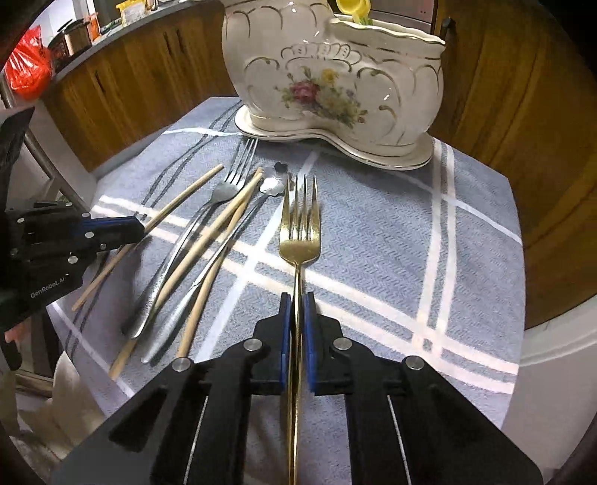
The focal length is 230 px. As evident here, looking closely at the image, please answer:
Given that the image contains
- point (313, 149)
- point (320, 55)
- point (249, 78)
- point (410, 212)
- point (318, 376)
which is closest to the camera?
point (318, 376)

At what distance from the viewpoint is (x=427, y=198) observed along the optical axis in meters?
0.161

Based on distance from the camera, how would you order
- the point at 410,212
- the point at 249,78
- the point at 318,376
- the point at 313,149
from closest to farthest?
the point at 318,376, the point at 249,78, the point at 410,212, the point at 313,149

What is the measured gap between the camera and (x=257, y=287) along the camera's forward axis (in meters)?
0.135

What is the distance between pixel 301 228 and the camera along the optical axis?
150mm

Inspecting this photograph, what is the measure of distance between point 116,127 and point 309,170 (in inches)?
53.01

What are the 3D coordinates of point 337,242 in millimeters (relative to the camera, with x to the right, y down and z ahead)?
(27, -2, 148)

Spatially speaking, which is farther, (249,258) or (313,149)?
(313,149)

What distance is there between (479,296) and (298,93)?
7.55 inches

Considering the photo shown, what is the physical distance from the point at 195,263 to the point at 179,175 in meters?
0.100

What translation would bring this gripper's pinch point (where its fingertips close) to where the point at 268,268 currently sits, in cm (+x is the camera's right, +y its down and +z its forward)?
(-1.8, -2.2, 1.2)

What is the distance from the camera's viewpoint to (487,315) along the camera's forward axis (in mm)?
111

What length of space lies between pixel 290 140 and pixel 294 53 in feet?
0.306

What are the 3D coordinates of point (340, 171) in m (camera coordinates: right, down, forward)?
(0.037, -0.060, 0.179)

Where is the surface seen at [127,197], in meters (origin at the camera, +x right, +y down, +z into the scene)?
(-0.170, -0.048, 0.184)

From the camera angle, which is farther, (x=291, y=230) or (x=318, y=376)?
(x=291, y=230)

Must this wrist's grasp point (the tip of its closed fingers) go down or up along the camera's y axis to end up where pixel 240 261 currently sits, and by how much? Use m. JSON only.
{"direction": "up", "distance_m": 0.026}

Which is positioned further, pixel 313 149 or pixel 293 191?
pixel 313 149

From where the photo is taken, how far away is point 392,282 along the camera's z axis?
0.431 feet

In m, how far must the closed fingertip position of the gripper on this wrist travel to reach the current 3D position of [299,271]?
0.022

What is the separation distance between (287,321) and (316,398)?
0.050 m

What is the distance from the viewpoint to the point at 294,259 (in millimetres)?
141

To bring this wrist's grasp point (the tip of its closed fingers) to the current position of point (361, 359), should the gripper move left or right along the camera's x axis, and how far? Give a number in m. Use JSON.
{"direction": "right", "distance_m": 0.022}

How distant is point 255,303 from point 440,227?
14.1 cm

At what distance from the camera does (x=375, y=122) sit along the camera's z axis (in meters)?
0.127

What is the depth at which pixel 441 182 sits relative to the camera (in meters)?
0.169

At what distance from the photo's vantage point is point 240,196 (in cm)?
16.8
